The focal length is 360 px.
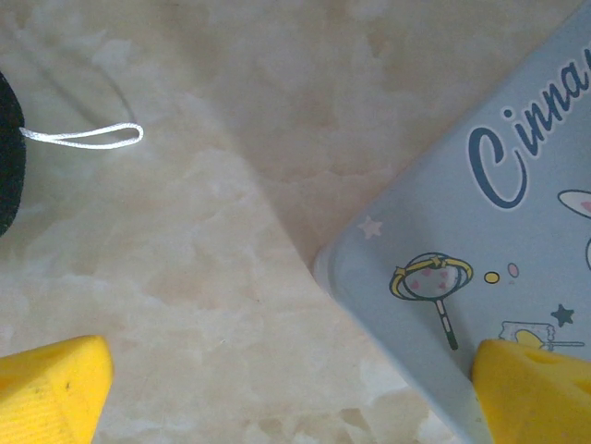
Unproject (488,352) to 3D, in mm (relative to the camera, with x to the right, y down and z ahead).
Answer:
(49, 32, 90)

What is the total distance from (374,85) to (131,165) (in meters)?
0.125

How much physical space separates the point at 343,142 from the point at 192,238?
85 millimetres

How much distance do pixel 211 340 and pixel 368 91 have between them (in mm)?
141

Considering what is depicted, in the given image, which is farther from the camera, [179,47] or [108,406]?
[179,47]

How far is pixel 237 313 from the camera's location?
0.166 m

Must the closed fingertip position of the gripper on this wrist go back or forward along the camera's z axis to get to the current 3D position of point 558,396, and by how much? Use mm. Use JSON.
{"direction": "back", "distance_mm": 27}

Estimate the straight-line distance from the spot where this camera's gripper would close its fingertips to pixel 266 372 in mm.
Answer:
78

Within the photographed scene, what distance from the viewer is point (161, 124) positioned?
17.6 cm

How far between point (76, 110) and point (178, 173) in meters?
0.060

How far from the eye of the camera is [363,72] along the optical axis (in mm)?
181

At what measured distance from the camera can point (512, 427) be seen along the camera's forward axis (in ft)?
0.261

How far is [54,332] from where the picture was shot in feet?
0.535

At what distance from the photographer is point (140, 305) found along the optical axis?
6.52 inches

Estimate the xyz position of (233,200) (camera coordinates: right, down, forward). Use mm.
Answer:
(-27, -12, 172)

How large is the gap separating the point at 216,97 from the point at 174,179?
0.046 meters

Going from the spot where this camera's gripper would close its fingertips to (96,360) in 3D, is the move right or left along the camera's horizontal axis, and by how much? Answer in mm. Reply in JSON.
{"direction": "left", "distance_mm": 49}

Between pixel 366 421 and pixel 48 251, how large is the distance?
0.542 feet

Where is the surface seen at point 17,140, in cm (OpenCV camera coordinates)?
(-10.9, -3.4, 14.4)

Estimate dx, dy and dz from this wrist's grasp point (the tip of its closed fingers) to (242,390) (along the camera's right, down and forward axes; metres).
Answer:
(-0.022, 0.040, 0.069)

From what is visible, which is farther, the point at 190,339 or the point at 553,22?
the point at 553,22

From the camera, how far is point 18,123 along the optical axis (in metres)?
0.146

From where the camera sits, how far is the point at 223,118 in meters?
0.177

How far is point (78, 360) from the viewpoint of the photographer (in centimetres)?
8.1

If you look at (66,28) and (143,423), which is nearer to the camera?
(143,423)
